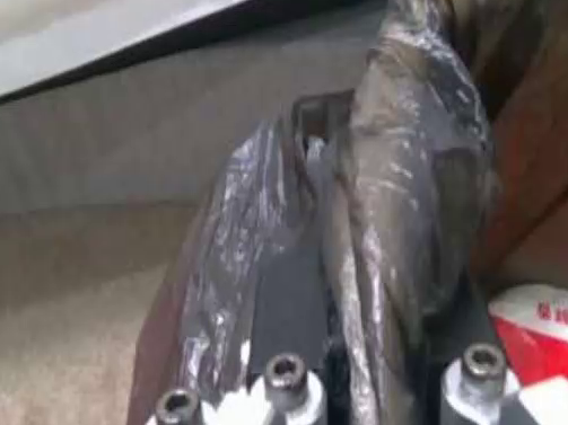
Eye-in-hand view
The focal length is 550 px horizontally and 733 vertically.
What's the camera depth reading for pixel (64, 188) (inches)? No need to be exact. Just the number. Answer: 27
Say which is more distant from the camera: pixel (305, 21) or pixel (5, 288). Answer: pixel (5, 288)
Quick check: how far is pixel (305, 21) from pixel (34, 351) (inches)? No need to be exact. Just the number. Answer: 16
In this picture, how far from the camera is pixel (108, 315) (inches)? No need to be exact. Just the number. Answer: 25
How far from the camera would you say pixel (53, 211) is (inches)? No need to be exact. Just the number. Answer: 29
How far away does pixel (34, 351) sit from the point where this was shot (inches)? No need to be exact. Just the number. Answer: 25
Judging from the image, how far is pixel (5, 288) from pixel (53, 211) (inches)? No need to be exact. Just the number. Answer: 4
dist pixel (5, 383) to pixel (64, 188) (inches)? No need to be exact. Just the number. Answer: 7
